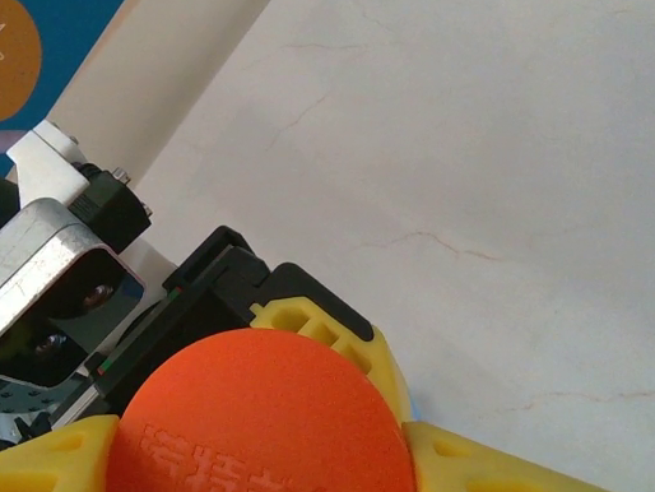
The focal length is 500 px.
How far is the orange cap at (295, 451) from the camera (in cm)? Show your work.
True span ≈ 4.4 cm
Edges: (111, 451), (408, 451)
Span in the image = 408 − 111 = 297 px
Depth = focal length × true span ÷ span in the image = 500 × 4.4 ÷ 297 = 7.4 cm
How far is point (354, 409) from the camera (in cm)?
7.6
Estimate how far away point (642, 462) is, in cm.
28.7
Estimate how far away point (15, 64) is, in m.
0.612
